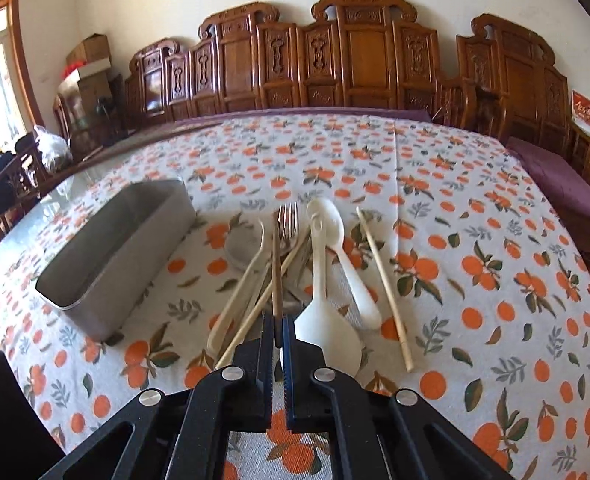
- far object the spot at pixel x=408, y=394 vs the spot at pixel x=126, y=290: spot at pixel x=126, y=290
- the spot at pixel x=489, y=157 range from camera (centimetres): 41.6
- the spot at pixel x=142, y=66 observed depth (centimetres): 138.6
